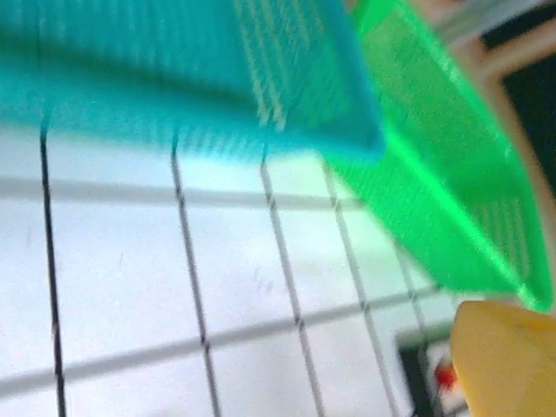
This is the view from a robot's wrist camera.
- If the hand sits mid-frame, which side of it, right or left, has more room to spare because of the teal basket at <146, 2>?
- Right.
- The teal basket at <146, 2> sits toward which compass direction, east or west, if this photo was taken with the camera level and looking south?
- East.
